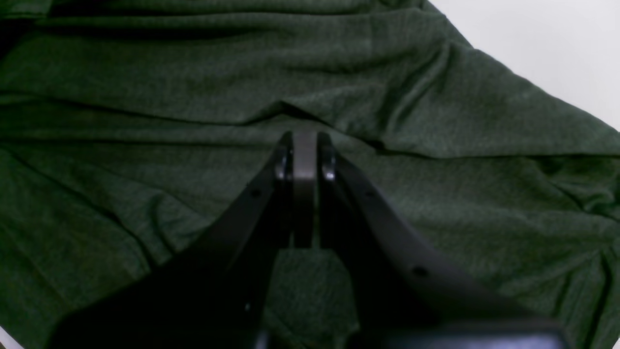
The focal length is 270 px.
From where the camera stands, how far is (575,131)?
0.146 metres

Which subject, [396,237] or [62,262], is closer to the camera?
[396,237]

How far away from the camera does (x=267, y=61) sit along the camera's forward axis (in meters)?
0.157

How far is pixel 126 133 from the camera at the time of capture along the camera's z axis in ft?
0.535

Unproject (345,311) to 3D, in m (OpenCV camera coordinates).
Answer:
(0.021, 0.079, 0.153)

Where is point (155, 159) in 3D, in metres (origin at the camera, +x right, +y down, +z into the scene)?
(-0.095, -0.010, 0.163)

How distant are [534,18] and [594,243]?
133mm

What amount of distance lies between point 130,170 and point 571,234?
260 mm

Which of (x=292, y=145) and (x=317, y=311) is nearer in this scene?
(x=292, y=145)

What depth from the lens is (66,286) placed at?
0.155 m

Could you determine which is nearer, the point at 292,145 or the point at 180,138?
the point at 292,145

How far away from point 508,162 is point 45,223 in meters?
0.280

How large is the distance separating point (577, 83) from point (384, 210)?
16.7 cm

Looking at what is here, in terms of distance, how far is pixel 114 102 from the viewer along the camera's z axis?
0.164 m

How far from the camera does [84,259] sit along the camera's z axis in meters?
0.159

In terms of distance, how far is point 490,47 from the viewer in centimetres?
15.4

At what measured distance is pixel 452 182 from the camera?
152mm

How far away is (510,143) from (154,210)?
0.689 feet

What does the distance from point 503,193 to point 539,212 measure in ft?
0.071

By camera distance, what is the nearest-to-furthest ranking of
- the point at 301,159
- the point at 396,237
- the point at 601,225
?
the point at 396,237
the point at 301,159
the point at 601,225

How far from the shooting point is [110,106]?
164 millimetres

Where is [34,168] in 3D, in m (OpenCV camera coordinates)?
(-0.176, -0.004, 0.167)

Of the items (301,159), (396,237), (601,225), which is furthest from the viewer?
(601,225)
